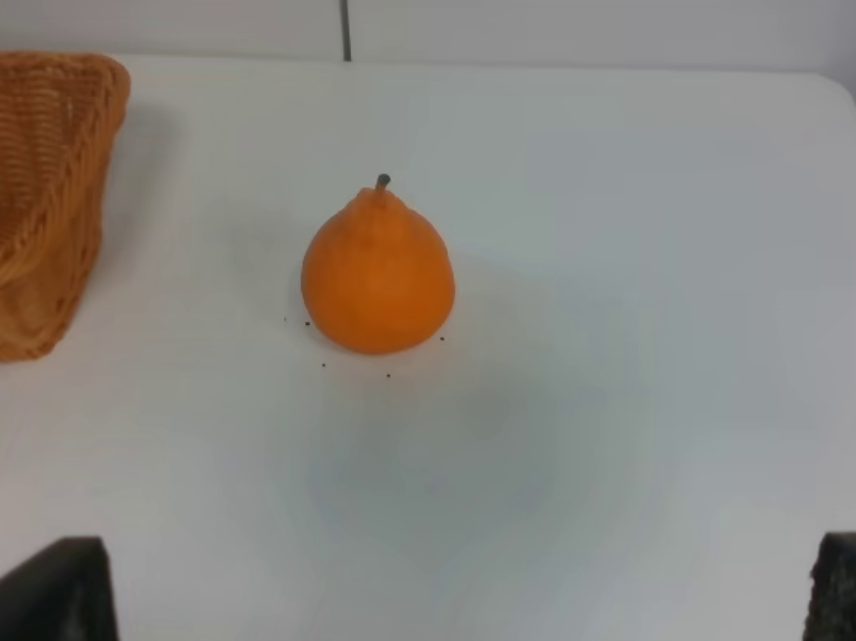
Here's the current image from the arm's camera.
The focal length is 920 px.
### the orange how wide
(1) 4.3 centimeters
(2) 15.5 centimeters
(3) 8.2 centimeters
3

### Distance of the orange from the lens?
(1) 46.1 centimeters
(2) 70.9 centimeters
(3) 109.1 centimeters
1

